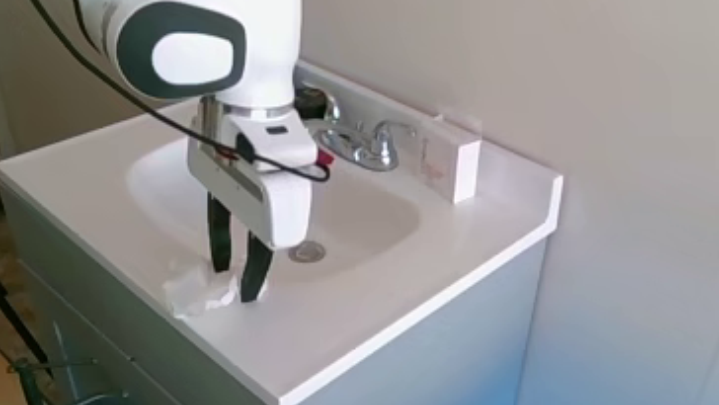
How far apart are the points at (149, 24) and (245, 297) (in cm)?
30.6
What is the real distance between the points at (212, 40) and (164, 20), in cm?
4.2
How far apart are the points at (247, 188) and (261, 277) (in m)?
0.11
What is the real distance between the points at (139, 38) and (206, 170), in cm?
21.3
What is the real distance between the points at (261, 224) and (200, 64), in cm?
16.5
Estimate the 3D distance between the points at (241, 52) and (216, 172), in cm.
16.8
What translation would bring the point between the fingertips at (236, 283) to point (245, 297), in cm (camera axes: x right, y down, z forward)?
1.8, 1.3, -3.8
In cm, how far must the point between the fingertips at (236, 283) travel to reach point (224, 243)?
4.7
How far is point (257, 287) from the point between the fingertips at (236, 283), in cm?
4.7
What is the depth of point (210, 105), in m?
0.74
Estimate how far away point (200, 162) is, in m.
0.84
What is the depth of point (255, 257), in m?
0.80
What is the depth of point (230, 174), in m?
0.79
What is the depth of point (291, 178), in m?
0.73
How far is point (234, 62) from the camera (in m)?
0.68
